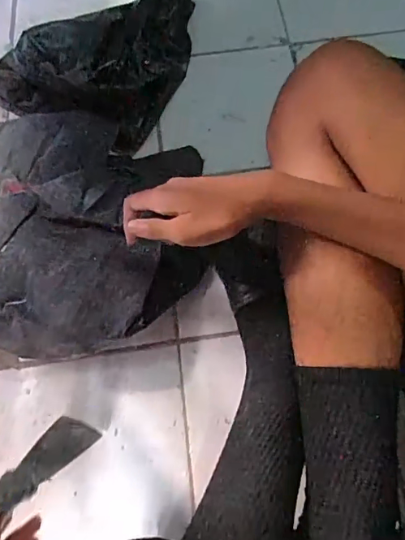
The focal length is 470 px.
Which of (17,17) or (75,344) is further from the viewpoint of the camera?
(17,17)

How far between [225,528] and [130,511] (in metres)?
0.12

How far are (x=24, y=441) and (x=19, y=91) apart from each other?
429mm

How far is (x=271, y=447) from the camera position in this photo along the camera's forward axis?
42.0 centimetres

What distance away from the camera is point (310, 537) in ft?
1.28

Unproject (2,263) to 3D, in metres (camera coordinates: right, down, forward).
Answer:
(-0.214, -0.010, 0.520)

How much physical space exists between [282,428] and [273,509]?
0.06 m

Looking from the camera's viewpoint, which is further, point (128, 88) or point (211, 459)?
point (128, 88)

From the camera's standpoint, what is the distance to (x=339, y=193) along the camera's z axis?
0.38 m

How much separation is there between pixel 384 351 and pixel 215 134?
366mm

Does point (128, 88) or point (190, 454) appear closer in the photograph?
point (190, 454)

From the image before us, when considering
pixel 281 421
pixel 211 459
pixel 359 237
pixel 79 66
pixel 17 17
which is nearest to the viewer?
pixel 359 237

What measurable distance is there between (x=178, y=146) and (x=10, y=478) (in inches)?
15.89

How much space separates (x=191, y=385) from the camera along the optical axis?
1.684 feet

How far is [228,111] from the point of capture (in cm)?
61.9

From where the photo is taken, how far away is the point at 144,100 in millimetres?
603

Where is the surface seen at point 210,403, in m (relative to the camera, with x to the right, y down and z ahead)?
(0.010, 0.137, 0.505)

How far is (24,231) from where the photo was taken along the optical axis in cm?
52.8

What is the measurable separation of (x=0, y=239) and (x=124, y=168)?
0.16m

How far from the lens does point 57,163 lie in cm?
57.3

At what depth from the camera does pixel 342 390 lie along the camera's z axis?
421mm

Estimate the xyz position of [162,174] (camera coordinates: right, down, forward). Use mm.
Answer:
(-49, -121, 586)

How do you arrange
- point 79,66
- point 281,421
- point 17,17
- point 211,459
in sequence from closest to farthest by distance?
point 281,421, point 211,459, point 79,66, point 17,17
